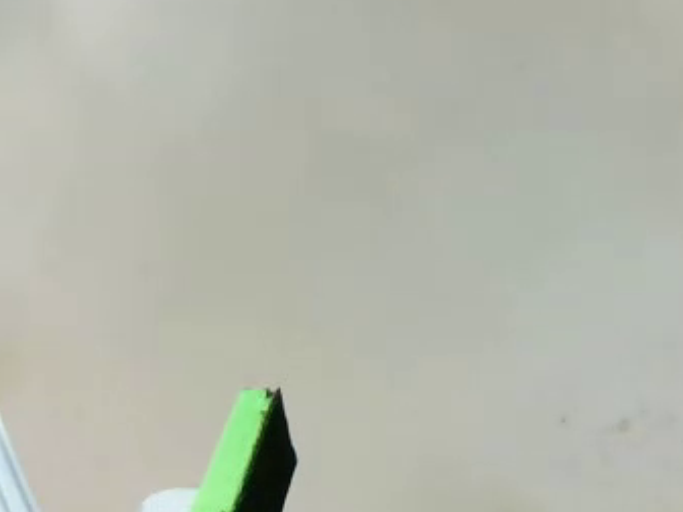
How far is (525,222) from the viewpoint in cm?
34.8

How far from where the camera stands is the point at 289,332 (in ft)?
1.273

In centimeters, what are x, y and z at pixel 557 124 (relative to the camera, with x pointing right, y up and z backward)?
(10.8, 6.6, -35.8)

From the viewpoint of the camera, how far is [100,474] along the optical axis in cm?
41.5

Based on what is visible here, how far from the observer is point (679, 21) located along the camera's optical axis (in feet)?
1.133

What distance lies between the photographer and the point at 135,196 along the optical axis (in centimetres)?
47.8

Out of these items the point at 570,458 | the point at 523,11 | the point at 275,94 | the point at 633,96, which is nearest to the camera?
the point at 570,458

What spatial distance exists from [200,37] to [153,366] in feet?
0.764

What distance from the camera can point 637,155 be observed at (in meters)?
0.333

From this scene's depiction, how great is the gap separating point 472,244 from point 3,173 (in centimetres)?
40.6

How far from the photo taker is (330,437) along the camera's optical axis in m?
0.357

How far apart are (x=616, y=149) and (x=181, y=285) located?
25.6 cm

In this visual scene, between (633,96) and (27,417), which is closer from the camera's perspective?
(633,96)

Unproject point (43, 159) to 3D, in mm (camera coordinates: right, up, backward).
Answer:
(-233, 71, -542)

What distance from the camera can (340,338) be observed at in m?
0.373

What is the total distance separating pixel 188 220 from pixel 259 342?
99 mm

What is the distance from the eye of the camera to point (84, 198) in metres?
0.502

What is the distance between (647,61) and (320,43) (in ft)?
0.664

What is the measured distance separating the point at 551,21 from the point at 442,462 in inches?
9.46

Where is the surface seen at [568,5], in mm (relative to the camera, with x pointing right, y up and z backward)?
(123, 139, -380)

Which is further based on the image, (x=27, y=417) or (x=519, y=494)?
(x=27, y=417)

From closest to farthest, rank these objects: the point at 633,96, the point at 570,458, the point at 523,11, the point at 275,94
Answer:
the point at 570,458
the point at 633,96
the point at 523,11
the point at 275,94

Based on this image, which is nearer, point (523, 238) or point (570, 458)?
point (570, 458)
